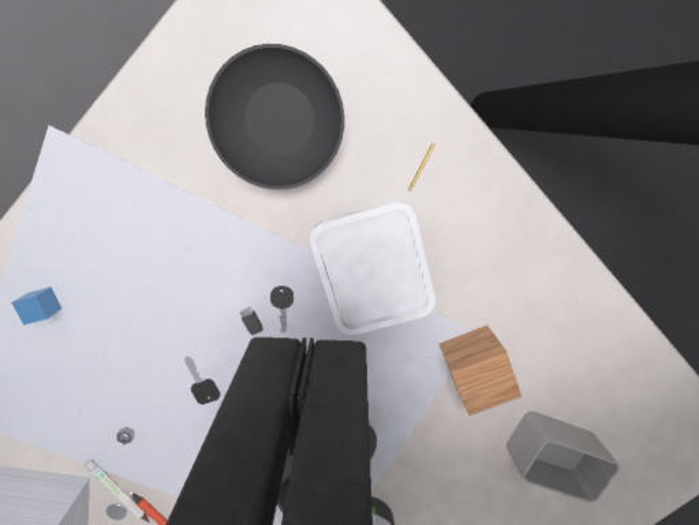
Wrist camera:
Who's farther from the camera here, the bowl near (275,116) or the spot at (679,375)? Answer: the spot at (679,375)
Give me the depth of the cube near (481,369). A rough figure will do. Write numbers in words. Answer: forty-four centimetres
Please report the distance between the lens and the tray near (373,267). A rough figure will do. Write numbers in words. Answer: forty-six centimetres
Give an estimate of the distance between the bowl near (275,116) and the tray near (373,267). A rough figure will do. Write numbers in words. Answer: seventeen centimetres
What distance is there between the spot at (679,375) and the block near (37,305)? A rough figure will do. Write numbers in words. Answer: sixty-nine centimetres
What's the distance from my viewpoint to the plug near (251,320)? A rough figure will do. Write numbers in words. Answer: forty-seven centimetres
